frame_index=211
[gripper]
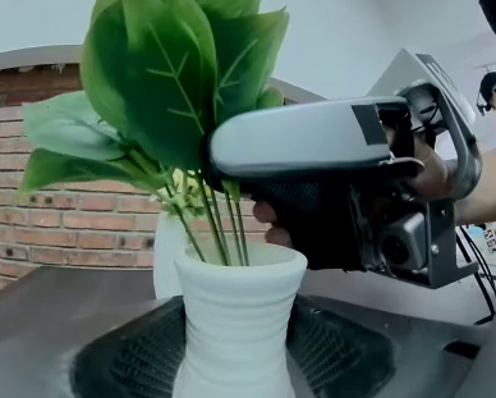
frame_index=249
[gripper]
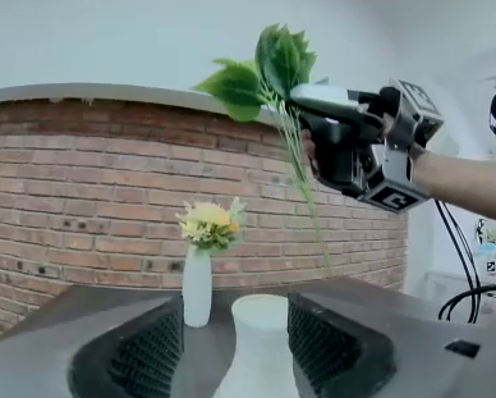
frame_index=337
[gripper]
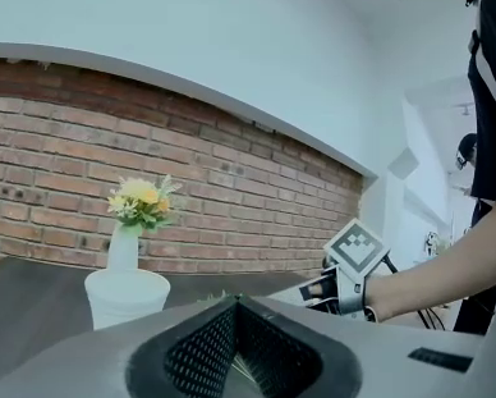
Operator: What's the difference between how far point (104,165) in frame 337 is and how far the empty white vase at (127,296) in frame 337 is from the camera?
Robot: approx. 457 mm
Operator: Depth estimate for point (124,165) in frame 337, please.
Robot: approx. 597 mm
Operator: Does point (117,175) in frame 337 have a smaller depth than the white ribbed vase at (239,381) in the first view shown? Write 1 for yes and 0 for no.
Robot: 0
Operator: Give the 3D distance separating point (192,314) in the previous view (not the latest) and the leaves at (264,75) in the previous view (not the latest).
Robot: approx. 504 mm
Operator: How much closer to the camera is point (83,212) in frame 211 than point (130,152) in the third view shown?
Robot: 115 mm
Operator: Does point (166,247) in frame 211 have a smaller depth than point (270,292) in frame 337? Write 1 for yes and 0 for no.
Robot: 1
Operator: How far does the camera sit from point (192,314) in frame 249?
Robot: approx. 419 mm
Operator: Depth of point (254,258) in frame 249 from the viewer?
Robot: approx. 762 mm
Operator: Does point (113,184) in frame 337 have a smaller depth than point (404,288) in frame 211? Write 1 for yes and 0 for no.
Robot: 0
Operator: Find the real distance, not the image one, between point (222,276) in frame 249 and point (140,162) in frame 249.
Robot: approx. 522 mm
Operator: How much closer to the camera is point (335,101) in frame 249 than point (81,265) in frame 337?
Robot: 317 mm
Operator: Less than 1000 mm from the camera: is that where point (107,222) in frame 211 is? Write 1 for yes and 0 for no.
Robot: 1
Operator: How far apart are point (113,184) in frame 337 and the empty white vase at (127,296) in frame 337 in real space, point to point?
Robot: approx. 620 mm
